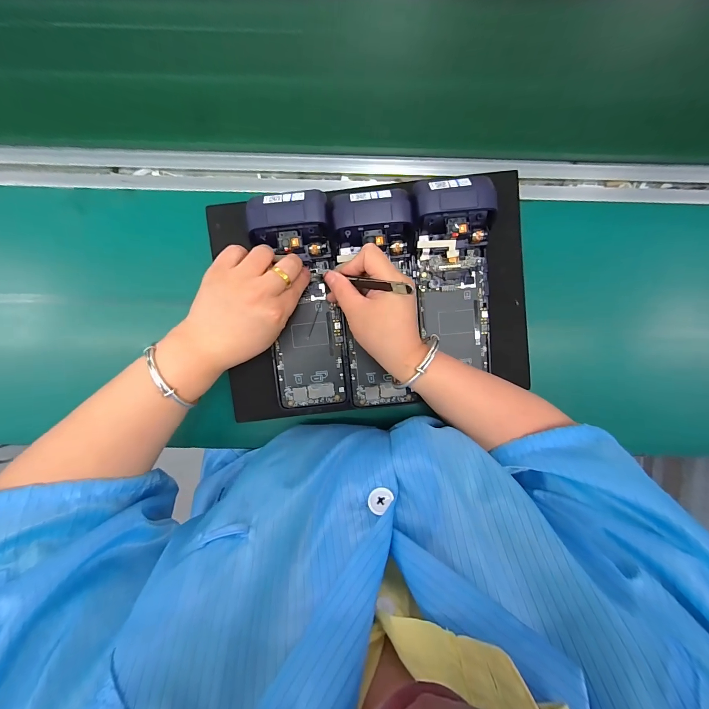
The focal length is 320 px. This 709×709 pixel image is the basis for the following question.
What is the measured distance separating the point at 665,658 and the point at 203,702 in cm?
22.2

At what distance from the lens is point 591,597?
0.17m

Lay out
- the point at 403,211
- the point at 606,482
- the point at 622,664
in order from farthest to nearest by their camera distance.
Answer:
the point at 403,211 → the point at 606,482 → the point at 622,664

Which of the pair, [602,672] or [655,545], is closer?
[602,672]

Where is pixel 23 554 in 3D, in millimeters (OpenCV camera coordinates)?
(-219, 132, 210)

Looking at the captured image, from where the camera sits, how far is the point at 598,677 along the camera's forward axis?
15.4cm

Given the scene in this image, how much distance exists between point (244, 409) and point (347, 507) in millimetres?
186

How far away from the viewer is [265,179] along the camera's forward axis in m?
0.37

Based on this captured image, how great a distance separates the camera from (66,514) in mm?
223

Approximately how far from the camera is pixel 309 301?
35.2 cm

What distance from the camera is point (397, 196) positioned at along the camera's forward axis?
31.1cm

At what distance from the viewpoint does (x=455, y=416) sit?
297mm

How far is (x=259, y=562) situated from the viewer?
20.2cm

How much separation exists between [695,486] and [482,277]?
1386 millimetres

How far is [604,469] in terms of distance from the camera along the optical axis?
0.796 feet

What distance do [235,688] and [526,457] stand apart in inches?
9.66

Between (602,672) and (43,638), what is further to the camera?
(43,638)

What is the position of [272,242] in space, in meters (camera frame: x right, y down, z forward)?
(-0.082, -0.111, 0.317)

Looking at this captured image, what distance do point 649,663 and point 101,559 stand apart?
328mm

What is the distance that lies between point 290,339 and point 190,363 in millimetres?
110

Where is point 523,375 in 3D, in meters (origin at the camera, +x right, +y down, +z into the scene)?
(0.200, 0.025, 0.377)

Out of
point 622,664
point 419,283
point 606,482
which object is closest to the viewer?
point 622,664
